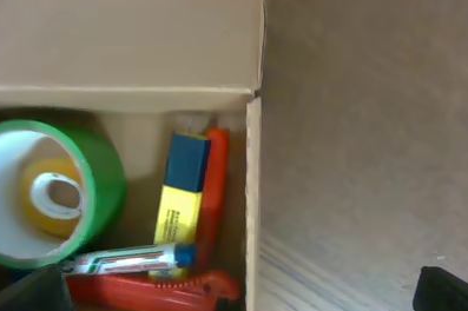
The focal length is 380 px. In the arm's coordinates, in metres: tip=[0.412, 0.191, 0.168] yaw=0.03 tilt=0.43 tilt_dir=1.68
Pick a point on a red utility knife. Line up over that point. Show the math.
Red utility knife: at (155, 290)
Where the gripper would land: (255, 194)
Error right in the picture ≈ -0.059 m
Error up in the picture ≈ -0.052 m
Picture right, in the arm's axes = (cos(yaw), sin(yaw)) = (cos(0.03), sin(0.03)) = (1.000, 0.030)
Picture up, in the arm's axes = (-sin(yaw), cos(yaw)) = (-0.030, 1.000)
Move = error right × picture right + error up × picture up = -0.059 × (1.000, 0.030) + (-0.052) × (-0.030, 1.000) = (-0.057, -0.054) m
Goal = tip + move = (0.412, 0.191) + (-0.057, -0.054) = (0.355, 0.137) m
Length of the move = √((-0.057)² + (-0.054)²) = 0.079 m
Lined up before moving (within 0.02 m)? 0.079 ≥ 0.02, so no
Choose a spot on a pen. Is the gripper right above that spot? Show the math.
Pen: at (125, 259)
Where the gripper would land: (255, 194)
Error right in the picture ≈ -0.077 m
Error up in the picture ≈ -0.035 m
Picture right, in the arm's axes = (cos(yaw), sin(yaw)) = (cos(0.03), sin(0.03)) = (1.000, 0.030)
Picture up, in the arm's axes = (-sin(yaw), cos(yaw)) = (-0.030, 1.000)
Move = error right × picture right + error up × picture up = -0.077 × (1.000, 0.030) + (-0.035) × (-0.030, 1.000) = (-0.076, -0.037) m
Goal = tip + move = (0.412, 0.191) + (-0.076, -0.037) = (0.336, 0.154) m
Length of the move = √((-0.076)² + (-0.037)²) = 0.085 m
Lined up (within 0.02 m)? 0.085 ≥ 0.02, so no
